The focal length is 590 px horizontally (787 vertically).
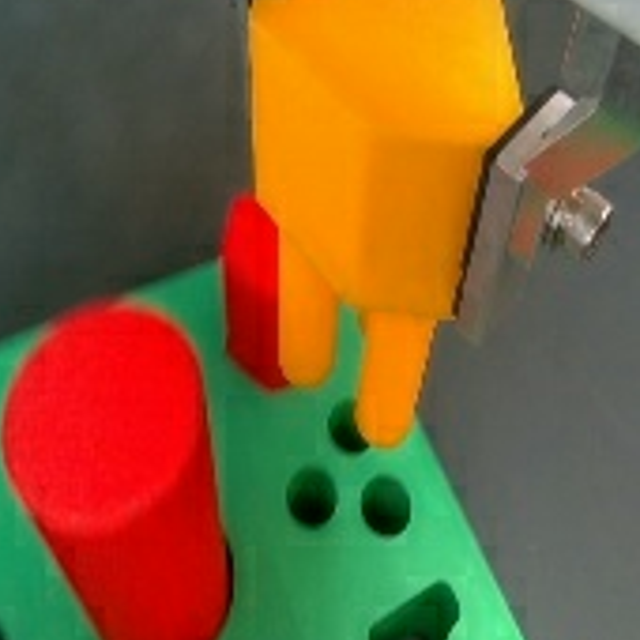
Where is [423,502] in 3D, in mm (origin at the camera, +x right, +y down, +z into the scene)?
(44, 59, 252)

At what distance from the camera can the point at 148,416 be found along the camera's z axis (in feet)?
0.490

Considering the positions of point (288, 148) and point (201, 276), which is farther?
point (201, 276)

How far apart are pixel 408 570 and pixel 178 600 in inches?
3.90

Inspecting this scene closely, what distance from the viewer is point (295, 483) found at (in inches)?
10.19

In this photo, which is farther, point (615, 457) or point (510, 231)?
point (615, 457)

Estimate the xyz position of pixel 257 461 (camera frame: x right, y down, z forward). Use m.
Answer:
(-0.027, 0.046, 0.256)

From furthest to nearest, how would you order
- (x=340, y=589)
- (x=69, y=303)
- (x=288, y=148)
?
(x=69, y=303), (x=340, y=589), (x=288, y=148)

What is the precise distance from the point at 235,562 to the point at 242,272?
0.086m

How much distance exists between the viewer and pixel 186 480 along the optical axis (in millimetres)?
149

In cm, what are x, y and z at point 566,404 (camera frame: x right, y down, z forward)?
(14.4, 3.7, 34.1)

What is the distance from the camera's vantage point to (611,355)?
360mm

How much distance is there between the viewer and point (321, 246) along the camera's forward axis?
0.440 ft

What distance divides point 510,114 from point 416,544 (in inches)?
6.44

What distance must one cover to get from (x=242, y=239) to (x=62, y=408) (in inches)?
4.36

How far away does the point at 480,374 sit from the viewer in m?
0.347

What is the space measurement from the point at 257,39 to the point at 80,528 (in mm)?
92

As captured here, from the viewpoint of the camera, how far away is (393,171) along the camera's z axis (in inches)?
4.46

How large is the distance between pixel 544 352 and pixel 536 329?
0.013 m

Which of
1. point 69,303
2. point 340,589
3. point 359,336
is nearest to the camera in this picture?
point 340,589

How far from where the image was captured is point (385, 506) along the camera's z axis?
10.72 inches

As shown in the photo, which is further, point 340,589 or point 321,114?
point 340,589

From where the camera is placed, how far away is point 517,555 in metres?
0.296
